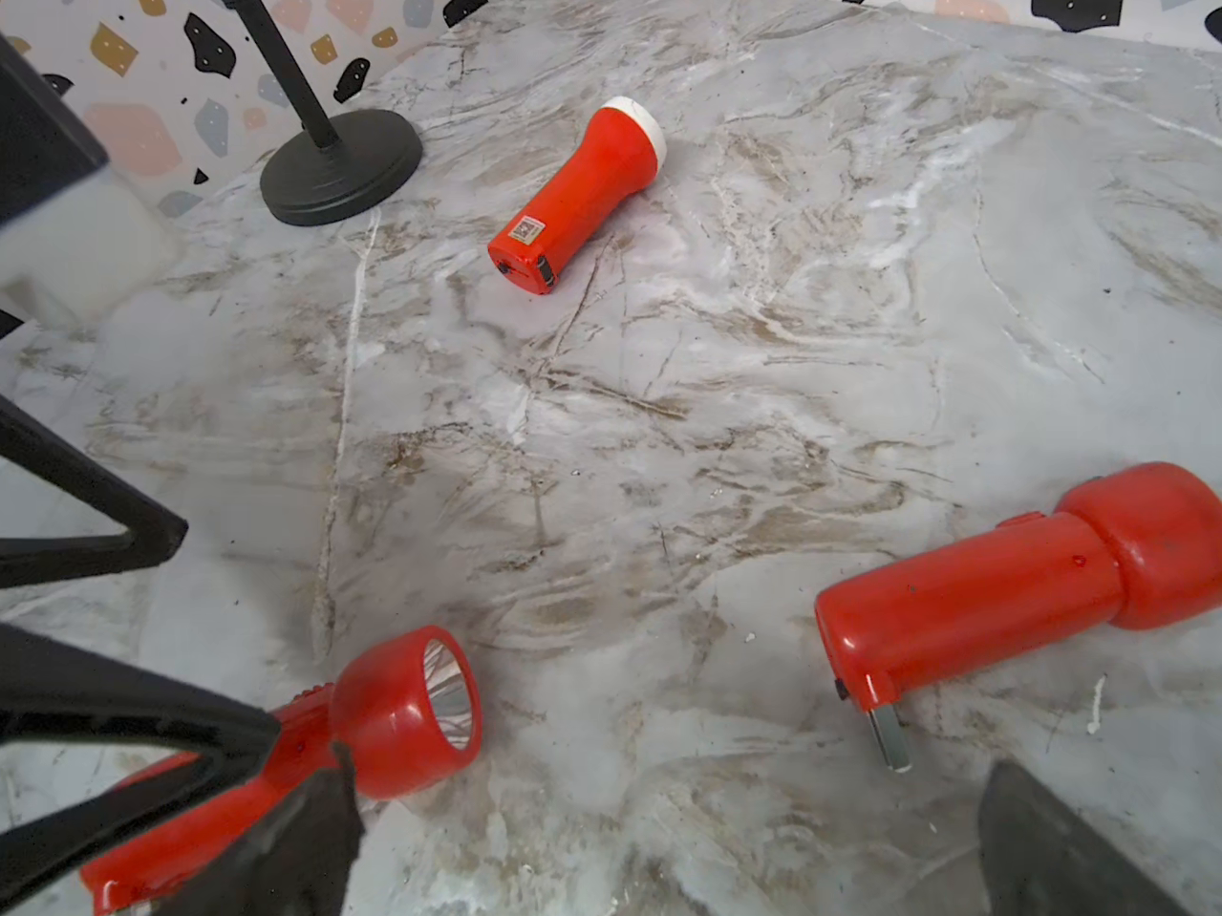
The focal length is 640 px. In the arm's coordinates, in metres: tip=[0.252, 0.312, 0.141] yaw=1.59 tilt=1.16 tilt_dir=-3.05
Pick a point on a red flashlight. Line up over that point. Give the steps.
Red flashlight: pixel (1134, 554)
Where the gripper would land: (738, 901)
Error right in the picture: about 0.124 m
Error up in the picture: about 0.075 m
Picture right, in the arm's axes = (cos(yaw), sin(yaw)) = (cos(1.59), sin(1.59)) = (-0.019, 1.000)
Picture up, in the arm's axes = (-sin(yaw), cos(yaw)) = (-1.000, -0.019)
Move = error right * picture right + error up * picture up = 0.124 * (-0.019, 1.000) + 0.075 * (-1.000, -0.019) = (-0.077, 0.123) m
Target = tip + move = (0.252, 0.312) + (-0.077, 0.123) = (0.175, 0.435) m
Distance to move = sqrt((-0.077)^2 + 0.123^2) = 0.145 m
Already lined up (within 0.02 m)? 0.145 >= 0.02, so no
